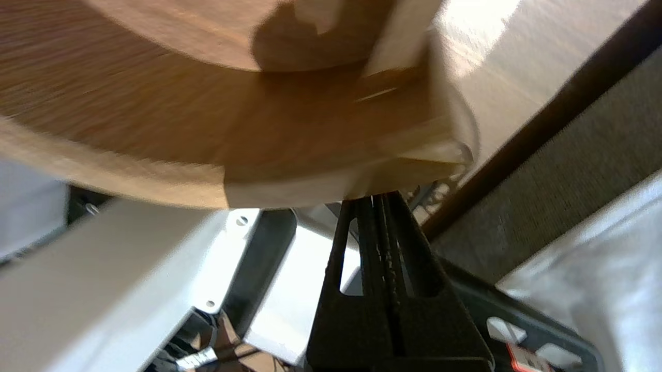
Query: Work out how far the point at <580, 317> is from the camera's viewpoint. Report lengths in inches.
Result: 14.1 in
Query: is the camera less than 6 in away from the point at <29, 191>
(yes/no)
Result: no
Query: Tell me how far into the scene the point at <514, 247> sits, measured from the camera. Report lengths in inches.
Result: 20.0 in
